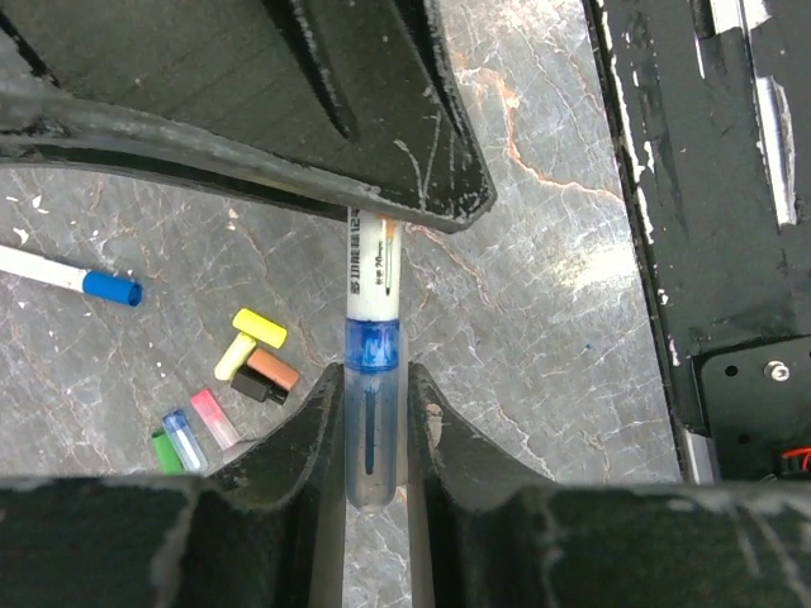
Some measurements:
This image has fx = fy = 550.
remaining fingertip advance to the green cap located at x=161, y=443: 7.5 centimeters
tool tip to the blue cap located at x=102, y=285: 24.7 centimeters
left or right from the fingertips to the green cap located at x=161, y=443: Left
